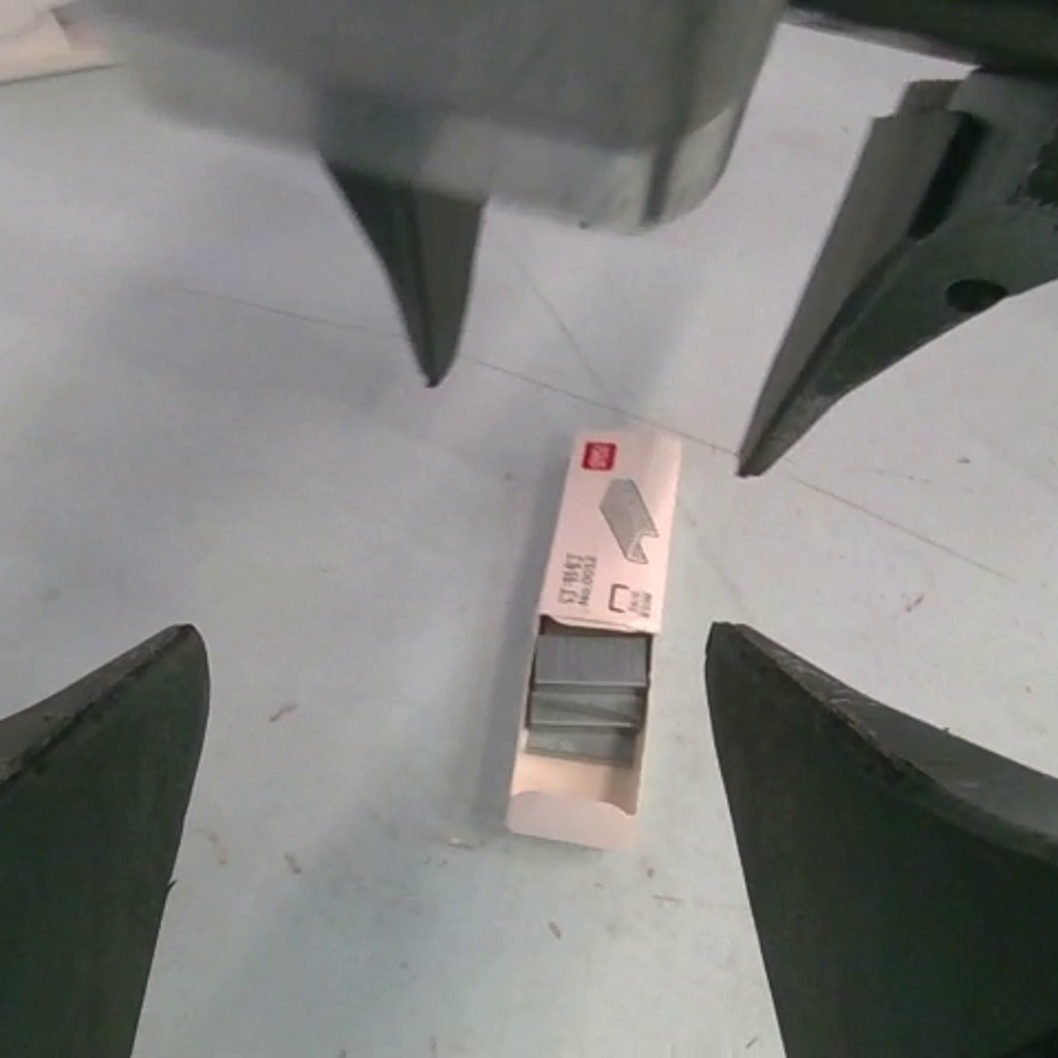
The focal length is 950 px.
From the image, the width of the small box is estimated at 29 mm.
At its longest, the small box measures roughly 104 mm.
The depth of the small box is 206 mm.
